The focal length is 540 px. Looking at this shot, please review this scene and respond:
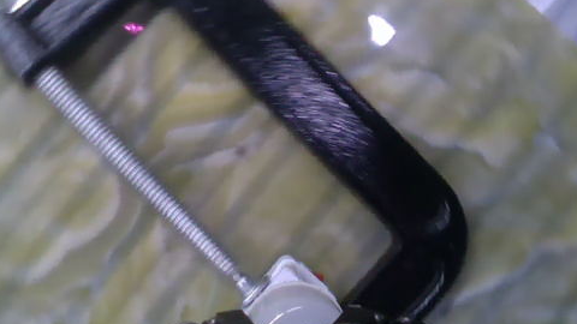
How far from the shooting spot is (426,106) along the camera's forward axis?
0.332 meters

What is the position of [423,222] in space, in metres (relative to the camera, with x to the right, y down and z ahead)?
(0.079, 0.036, 0.315)

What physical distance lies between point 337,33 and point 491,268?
17.2 centimetres

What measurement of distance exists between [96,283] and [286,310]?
0.530 feet

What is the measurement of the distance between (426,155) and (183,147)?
14.8cm

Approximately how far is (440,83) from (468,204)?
7.6cm

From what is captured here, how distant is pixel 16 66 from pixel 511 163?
295 millimetres

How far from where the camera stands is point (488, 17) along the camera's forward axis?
1.099 ft

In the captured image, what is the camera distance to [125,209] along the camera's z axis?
32.7cm

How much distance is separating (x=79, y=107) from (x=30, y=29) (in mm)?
54

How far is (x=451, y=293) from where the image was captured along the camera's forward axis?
0.328 m

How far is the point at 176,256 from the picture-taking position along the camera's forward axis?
327 millimetres

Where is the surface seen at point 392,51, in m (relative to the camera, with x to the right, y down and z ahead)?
(0.064, -0.068, 0.333)

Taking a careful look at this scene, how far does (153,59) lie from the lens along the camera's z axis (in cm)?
33.0

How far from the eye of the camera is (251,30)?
31.9 centimetres

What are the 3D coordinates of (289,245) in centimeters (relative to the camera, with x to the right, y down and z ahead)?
(0.0, 5.1, 32.8)

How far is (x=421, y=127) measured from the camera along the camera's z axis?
33.1 cm

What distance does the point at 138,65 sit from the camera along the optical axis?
1.083 feet
